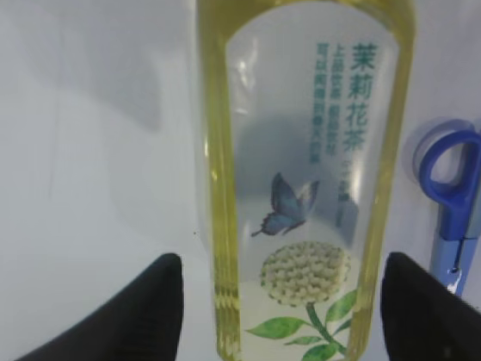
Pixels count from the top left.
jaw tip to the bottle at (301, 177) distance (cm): 3.1
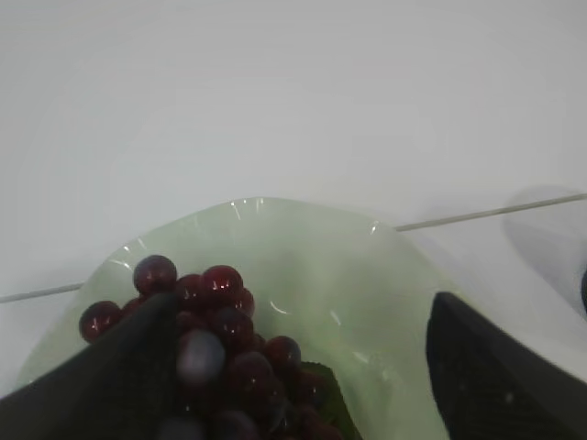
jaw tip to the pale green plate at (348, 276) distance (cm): 13.8
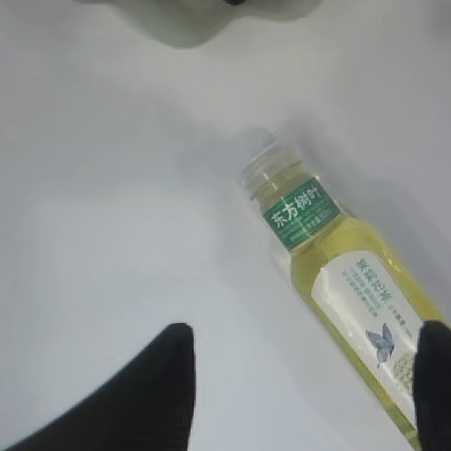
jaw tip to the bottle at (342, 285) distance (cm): 17.0
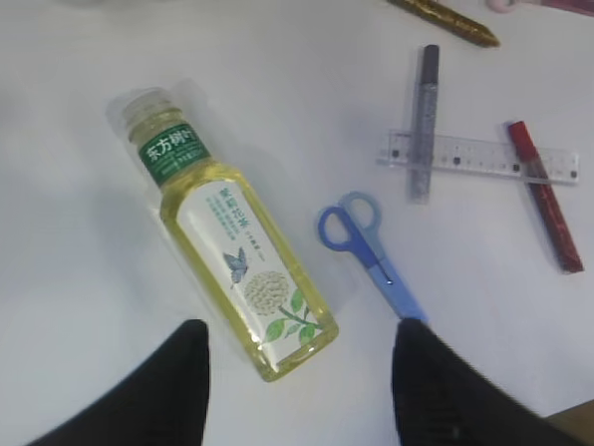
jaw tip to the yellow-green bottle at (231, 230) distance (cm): 18.6
